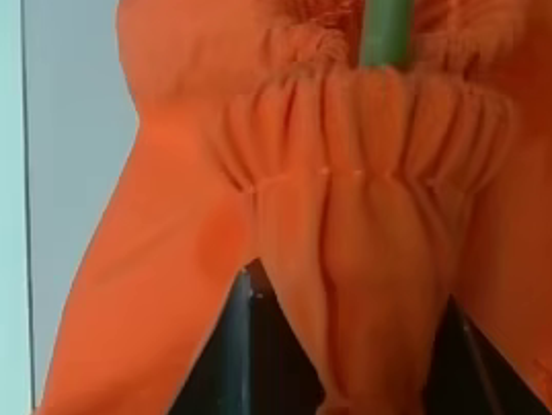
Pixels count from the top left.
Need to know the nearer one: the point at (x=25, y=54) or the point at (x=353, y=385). The point at (x=353, y=385).
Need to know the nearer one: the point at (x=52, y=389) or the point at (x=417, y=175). The point at (x=417, y=175).
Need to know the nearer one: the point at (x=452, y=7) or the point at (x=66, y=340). The point at (x=452, y=7).
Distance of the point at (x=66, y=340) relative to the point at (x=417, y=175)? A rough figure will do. 8 centimetres.
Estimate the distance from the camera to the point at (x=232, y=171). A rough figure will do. 7 centimetres.
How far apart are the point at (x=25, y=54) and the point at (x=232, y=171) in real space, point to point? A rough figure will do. 29 centimetres.
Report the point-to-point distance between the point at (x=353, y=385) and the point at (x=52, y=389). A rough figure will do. 8 centimetres.
